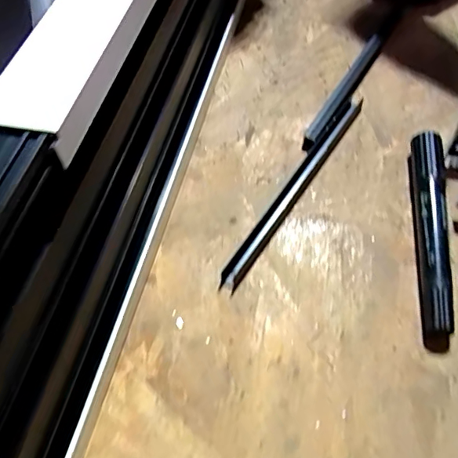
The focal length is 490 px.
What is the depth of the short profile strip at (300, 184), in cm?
32.9
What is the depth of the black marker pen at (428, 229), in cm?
29.7
